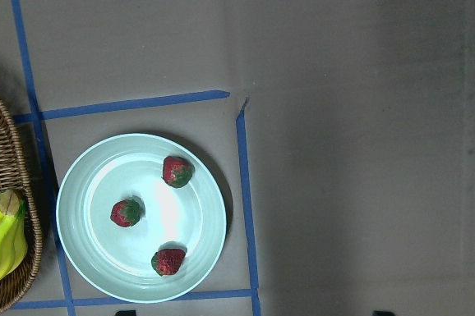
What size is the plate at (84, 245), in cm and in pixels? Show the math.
True size: about 20.0 cm
Edges: (127, 134), (155, 302)
Size in pixels = sqrt((155 - 127)^2 + (302 - 134)^2) = 170 px
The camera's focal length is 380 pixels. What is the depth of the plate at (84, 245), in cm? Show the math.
Distance from the camera = focal length * true size / size in pixels = 380 * 20.0 / 170 = 44.7 cm
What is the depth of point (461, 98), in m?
0.41
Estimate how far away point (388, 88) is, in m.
0.41
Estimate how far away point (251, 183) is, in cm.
44.5
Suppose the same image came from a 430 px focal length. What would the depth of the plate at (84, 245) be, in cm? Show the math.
Distance from the camera = focal length * true size / size in pixels = 430 * 20.0 / 170 = 50.6 cm
